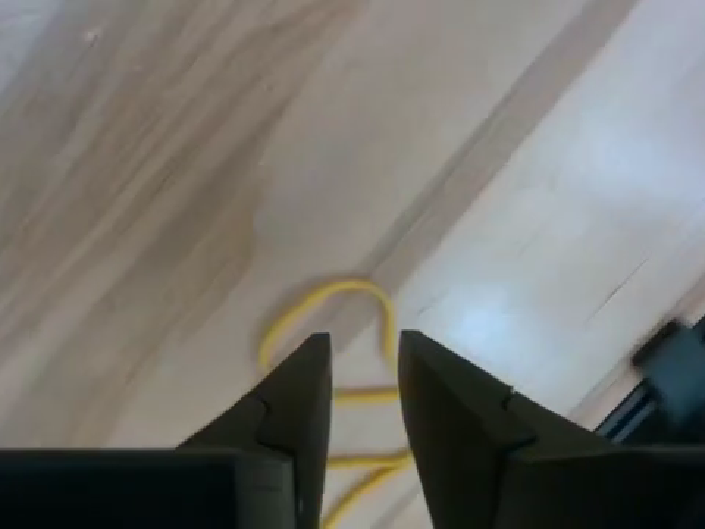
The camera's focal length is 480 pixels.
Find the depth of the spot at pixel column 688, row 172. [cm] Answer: approximately 17.1 cm
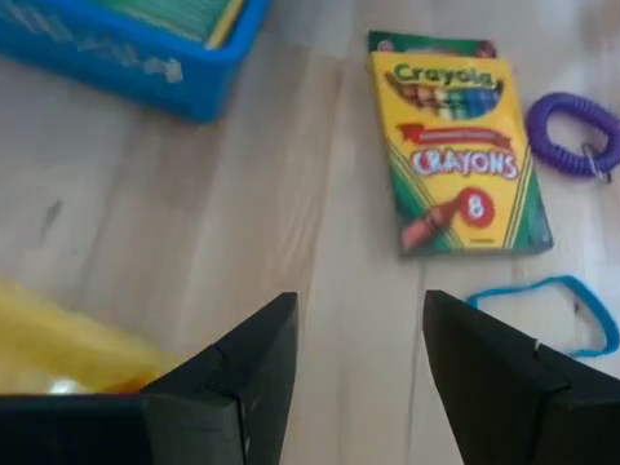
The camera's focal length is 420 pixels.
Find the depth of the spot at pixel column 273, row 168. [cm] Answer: approximately 17.3 cm
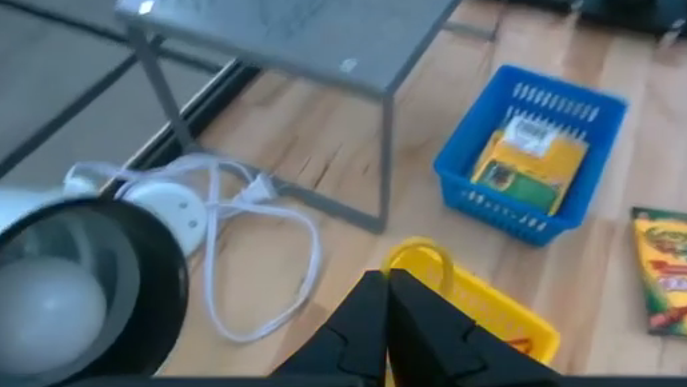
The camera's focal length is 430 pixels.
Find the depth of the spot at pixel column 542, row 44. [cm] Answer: approximately 51.9 cm
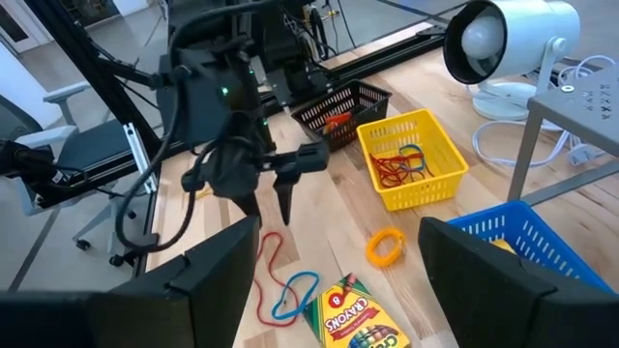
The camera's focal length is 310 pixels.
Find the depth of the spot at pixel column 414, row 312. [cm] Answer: approximately 32.7 cm
